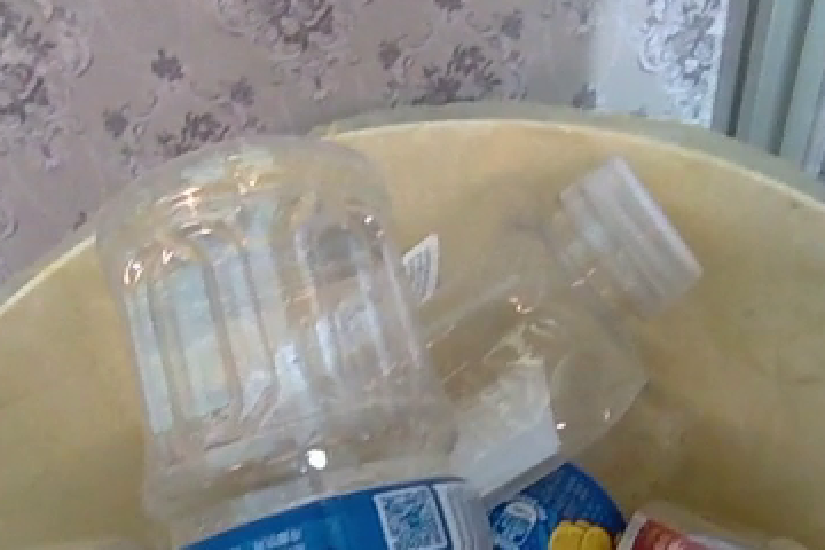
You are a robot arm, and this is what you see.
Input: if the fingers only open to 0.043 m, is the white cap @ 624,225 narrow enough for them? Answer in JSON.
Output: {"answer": true}
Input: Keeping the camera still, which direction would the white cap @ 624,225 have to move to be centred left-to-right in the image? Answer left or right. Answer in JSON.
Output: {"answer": "left"}
